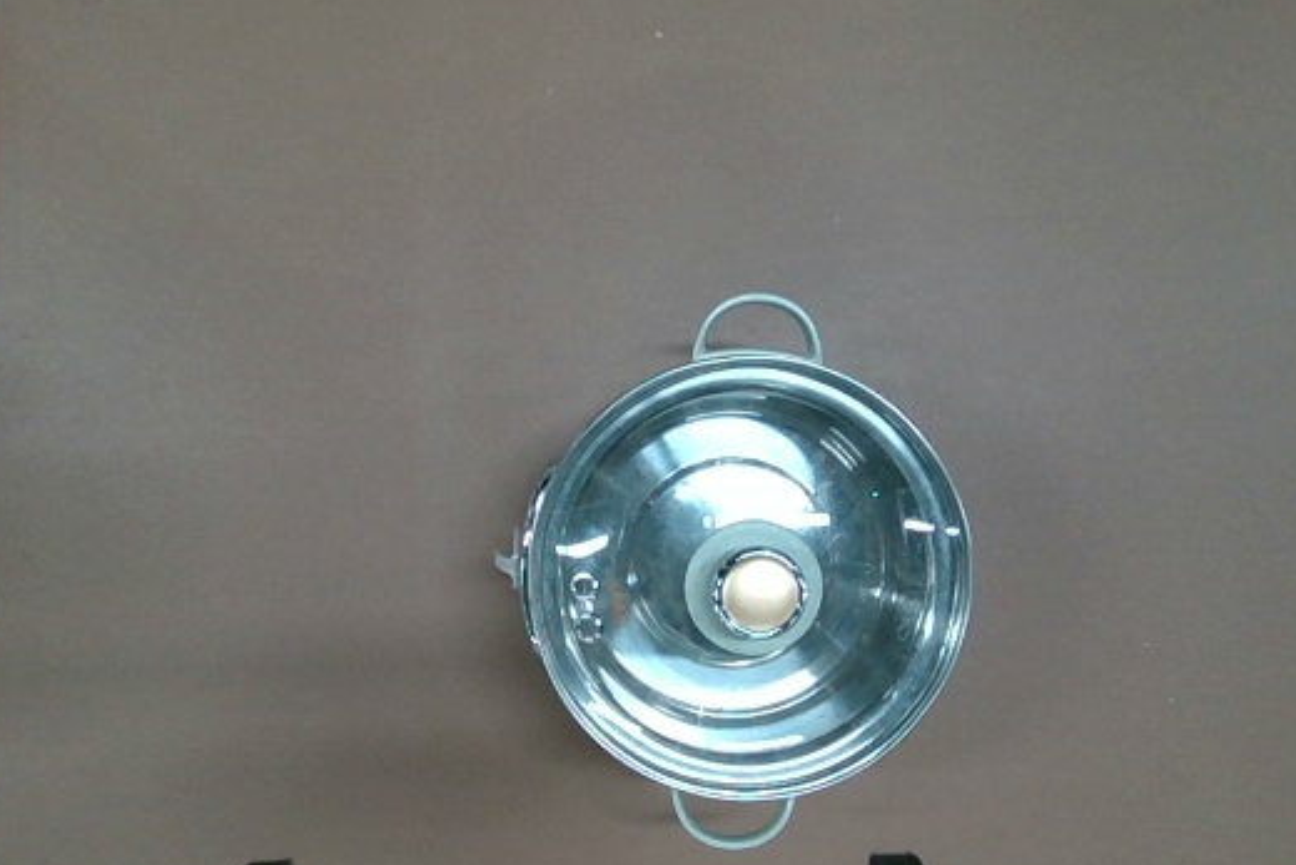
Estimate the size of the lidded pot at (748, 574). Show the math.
Actual span: about 25.3 cm
Edges: (588, 731), (911, 423)
Apparent span = sqrt((911 - 588)^2 + (731 - 423)^2) = 446 px
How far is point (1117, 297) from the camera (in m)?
0.643
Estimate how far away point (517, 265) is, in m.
0.641
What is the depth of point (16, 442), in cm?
64.5
